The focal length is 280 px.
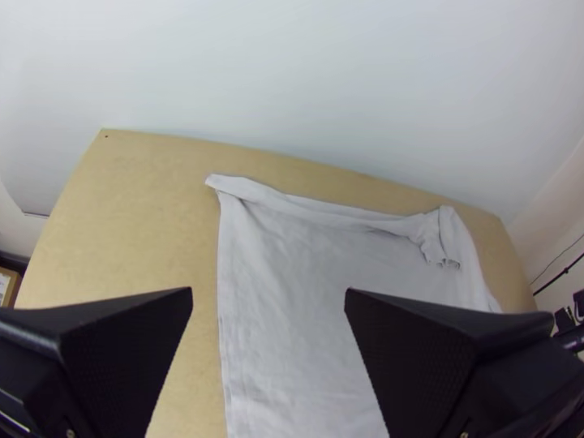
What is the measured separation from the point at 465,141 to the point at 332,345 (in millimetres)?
607

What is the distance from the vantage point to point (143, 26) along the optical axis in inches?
13.43

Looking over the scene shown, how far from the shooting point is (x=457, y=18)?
1.199 ft

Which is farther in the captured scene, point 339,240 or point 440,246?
point 440,246

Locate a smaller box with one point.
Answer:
[3,285]

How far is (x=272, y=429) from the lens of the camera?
0.851 feet

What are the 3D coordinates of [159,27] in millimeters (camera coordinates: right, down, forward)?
(-215, -326, 352)

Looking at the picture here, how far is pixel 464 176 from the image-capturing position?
715 millimetres

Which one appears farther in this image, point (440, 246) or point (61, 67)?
point (440, 246)

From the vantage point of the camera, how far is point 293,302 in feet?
1.238

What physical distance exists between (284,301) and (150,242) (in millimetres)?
206

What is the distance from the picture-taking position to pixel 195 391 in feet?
0.860

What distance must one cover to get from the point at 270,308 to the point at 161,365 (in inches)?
11.57

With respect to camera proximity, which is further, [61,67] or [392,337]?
[61,67]

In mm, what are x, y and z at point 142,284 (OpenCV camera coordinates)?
(-192, 85, 320)

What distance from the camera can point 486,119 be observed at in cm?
55.8

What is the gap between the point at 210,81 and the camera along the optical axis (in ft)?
1.483

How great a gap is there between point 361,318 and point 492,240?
84.3 cm
